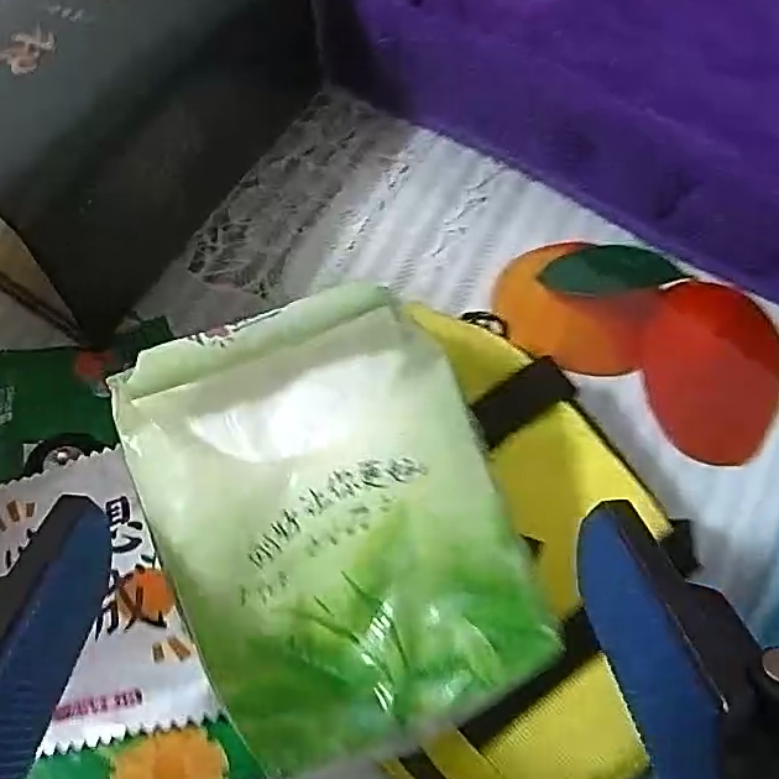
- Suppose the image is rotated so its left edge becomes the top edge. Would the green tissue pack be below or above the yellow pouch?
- above
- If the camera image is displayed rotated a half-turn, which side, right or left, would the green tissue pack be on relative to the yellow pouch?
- right
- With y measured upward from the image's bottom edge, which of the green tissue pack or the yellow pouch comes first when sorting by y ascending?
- the yellow pouch
